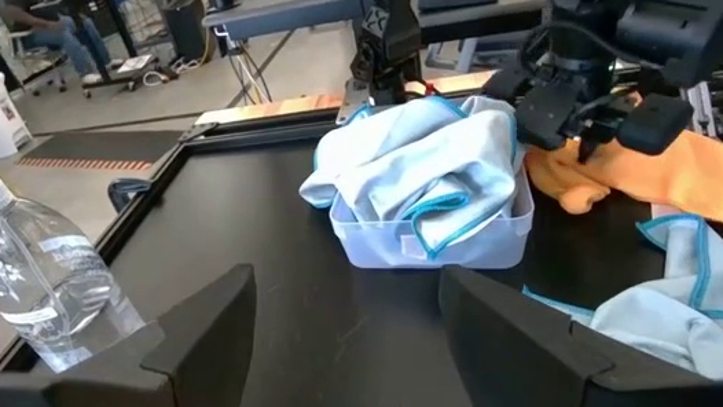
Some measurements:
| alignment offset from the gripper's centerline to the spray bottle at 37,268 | 8.7 inches to the left, 4.3 inches down |
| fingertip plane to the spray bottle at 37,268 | 8.2 inches |
